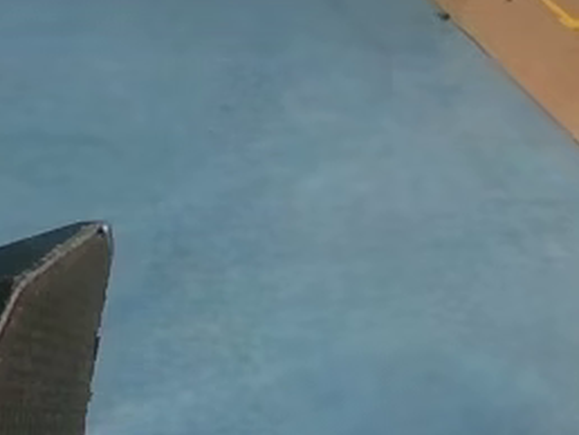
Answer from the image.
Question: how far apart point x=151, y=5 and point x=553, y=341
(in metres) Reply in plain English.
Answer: A straight line from point x=151, y=5 to point x=553, y=341 would be 0.196 m long.

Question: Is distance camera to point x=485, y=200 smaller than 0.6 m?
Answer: yes

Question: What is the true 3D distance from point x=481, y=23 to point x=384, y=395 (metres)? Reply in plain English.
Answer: The distance from point x=481, y=23 to point x=384, y=395 is 0.298 m.

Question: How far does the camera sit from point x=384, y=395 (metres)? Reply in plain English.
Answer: Point x=384, y=395 appears at a camera distance of 0.222 m.

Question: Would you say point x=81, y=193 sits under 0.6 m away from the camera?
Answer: yes

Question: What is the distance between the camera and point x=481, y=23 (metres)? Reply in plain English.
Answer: Relative to the camera, point x=481, y=23 sits at a depth of 0.469 m.

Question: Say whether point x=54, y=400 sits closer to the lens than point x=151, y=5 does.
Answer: yes

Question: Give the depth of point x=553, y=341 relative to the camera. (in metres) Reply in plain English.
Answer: Measured from the camera, point x=553, y=341 is 0.267 m away.

